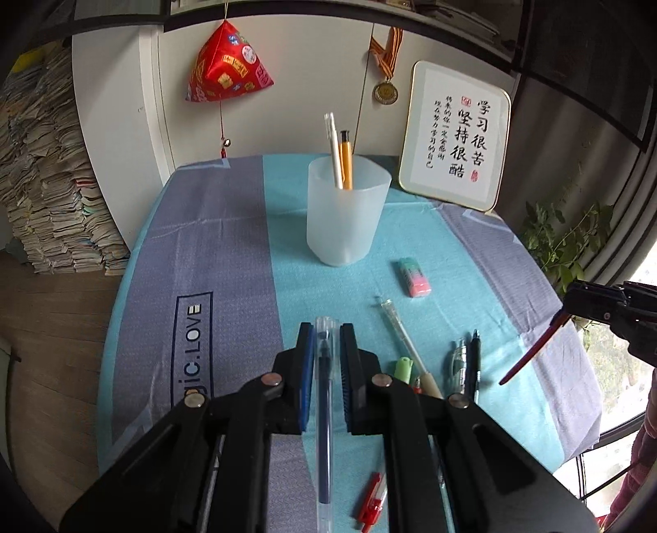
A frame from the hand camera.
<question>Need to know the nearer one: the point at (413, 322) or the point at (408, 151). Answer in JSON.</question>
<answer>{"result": "point at (413, 322)"}</answer>
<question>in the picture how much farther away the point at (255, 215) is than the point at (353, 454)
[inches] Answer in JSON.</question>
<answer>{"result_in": 6.4}</answer>
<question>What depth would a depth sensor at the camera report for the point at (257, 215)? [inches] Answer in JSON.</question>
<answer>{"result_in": 12.2}</answer>
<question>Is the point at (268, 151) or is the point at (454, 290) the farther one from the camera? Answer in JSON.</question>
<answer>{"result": "point at (268, 151)"}</answer>
